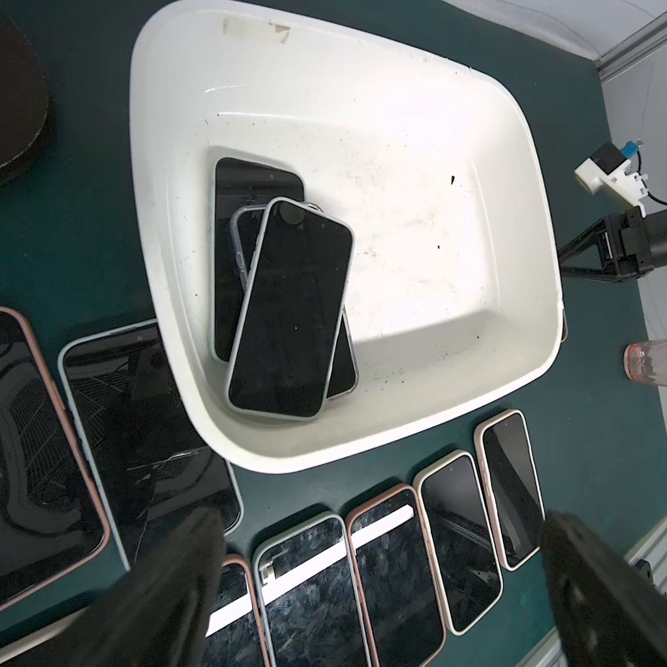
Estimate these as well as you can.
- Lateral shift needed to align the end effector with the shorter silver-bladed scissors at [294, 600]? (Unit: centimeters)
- Not in the image
- Report fingertip-to-top phone range. (Unit: centimeters)
- About 19.0 centimetres
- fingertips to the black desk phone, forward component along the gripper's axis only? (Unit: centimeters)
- Black desk phone not found
- Tell me the sideways distance I'd have to cover to line up with the cream-white storage box at [432, 144]. (Unit: centimeters)
- 5.3 centimetres to the right
